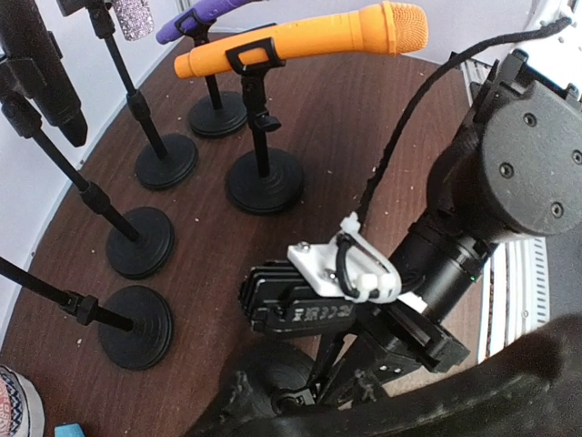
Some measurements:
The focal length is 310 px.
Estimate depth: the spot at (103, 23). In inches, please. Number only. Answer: 9
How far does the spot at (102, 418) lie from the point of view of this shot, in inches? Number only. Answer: 11
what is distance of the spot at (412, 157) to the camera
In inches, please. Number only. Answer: 18
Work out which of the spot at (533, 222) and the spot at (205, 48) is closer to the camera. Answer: spot at (533, 222)
